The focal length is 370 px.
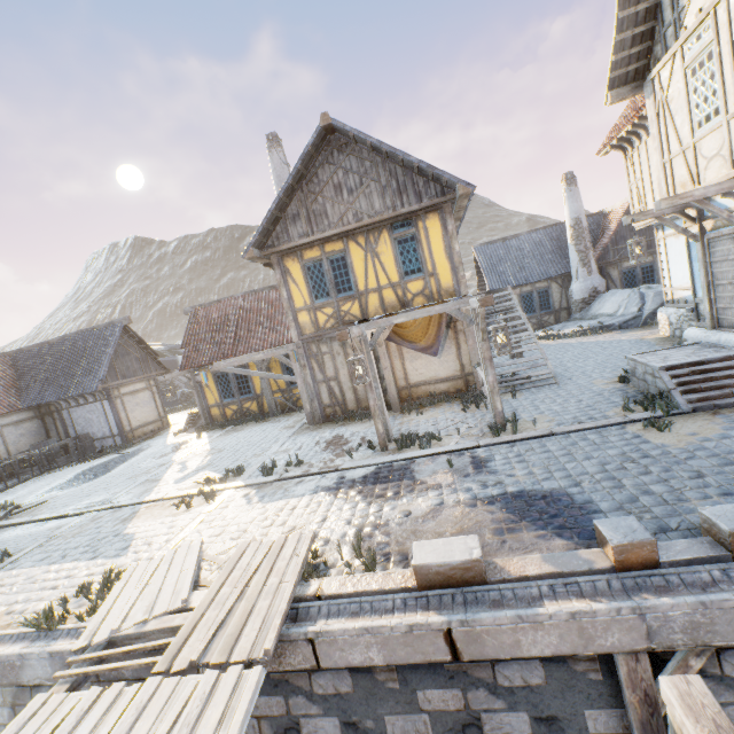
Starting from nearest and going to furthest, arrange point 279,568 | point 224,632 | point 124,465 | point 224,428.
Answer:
1. point 224,632
2. point 279,568
3. point 124,465
4. point 224,428

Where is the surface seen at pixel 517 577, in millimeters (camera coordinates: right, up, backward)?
(1561, -2178, -3799)

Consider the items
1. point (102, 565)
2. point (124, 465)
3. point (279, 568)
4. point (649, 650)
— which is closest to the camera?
point (649, 650)

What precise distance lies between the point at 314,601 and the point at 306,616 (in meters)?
0.17

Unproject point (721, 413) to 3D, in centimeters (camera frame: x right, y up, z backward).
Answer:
(628, -82, -650)

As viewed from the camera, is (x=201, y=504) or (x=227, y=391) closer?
(x=201, y=504)

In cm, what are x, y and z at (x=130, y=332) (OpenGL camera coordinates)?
(-1214, 179, -1881)

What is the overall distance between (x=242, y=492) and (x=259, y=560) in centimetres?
359

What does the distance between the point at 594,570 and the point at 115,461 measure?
55.5 feet

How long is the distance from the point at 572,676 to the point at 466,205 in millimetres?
11438

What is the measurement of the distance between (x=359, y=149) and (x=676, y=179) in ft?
26.3

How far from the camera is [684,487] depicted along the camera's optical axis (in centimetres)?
476

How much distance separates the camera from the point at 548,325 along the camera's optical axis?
21.5 m

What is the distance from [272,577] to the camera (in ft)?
14.9

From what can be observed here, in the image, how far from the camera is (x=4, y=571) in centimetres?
723

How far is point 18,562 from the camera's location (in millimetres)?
7492

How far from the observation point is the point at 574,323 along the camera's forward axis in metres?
18.9

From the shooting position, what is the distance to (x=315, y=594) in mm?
4234

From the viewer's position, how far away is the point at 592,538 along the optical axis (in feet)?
14.0

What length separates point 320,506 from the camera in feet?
22.0

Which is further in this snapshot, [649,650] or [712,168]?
[712,168]

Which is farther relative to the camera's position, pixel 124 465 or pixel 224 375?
pixel 224 375

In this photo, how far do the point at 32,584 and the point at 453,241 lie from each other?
12.4 m
